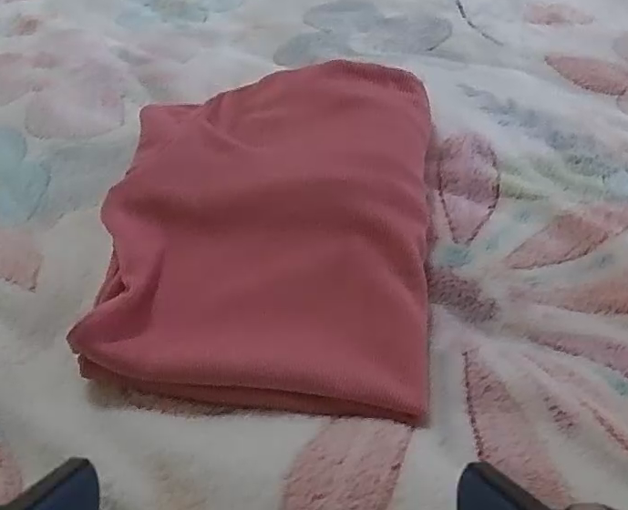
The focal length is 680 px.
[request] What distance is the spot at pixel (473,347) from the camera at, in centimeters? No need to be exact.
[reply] 35 centimeters
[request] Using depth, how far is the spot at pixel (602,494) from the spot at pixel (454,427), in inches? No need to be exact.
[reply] 3 inches
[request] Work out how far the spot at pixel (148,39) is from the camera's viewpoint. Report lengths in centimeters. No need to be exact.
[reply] 70 centimeters
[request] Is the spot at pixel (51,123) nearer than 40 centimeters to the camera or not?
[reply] nope
